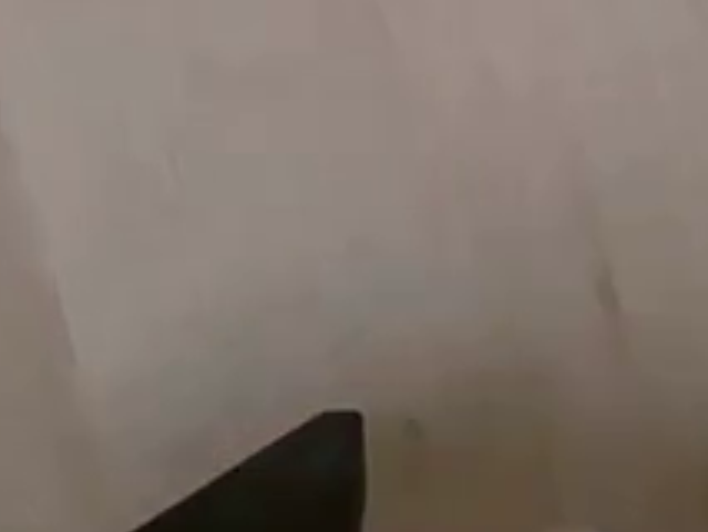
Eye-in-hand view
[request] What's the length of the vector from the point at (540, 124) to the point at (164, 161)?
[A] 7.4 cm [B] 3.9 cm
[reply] B
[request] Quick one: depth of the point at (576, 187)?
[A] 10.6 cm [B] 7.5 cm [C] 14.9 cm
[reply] A
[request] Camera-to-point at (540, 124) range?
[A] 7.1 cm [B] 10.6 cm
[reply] B
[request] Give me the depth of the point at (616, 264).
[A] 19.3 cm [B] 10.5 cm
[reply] B
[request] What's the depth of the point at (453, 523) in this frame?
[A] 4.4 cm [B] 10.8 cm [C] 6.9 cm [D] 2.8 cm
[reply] B
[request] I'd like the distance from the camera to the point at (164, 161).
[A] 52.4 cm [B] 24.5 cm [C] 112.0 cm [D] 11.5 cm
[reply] D
